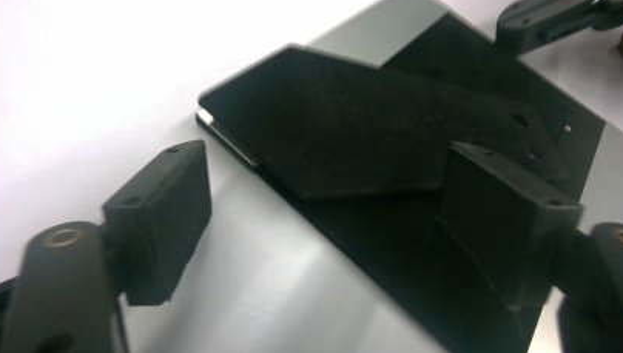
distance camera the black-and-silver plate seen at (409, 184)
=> about 11.6 cm
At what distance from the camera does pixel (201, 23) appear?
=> about 14.9 cm
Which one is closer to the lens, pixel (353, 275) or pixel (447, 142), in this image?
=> pixel (353, 275)
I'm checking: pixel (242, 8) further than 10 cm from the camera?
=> yes
